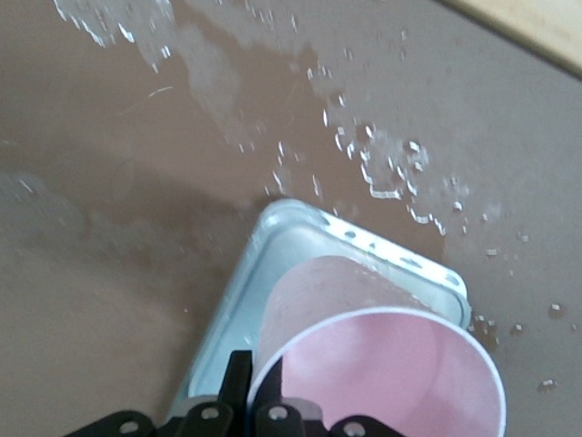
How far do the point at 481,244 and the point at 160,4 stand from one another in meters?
0.26

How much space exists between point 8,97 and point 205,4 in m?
0.13

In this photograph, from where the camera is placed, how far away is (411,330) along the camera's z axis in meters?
0.19

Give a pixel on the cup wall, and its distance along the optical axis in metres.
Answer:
(377, 376), 0.194 metres

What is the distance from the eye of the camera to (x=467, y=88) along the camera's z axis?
0.966ft

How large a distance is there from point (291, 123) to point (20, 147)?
0.17 m

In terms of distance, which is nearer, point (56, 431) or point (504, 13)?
point (504, 13)

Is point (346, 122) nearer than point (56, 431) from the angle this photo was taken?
Yes

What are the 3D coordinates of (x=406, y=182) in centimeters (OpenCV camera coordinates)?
(7.6, -2.3, 30.5)

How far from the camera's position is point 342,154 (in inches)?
11.73

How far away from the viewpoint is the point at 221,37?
277 millimetres

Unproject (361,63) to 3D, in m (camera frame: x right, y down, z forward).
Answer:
(0.043, -0.096, 0.286)

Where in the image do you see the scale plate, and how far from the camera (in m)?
[258,287], 0.274 m

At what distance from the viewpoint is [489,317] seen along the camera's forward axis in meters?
0.33

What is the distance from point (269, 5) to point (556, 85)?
190mm

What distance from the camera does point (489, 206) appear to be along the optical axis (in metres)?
0.31

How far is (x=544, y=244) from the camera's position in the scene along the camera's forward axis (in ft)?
1.06

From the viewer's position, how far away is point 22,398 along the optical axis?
320mm

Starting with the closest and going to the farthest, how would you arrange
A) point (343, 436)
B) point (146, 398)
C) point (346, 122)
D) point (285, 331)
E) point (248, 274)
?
point (343, 436), point (285, 331), point (248, 274), point (346, 122), point (146, 398)
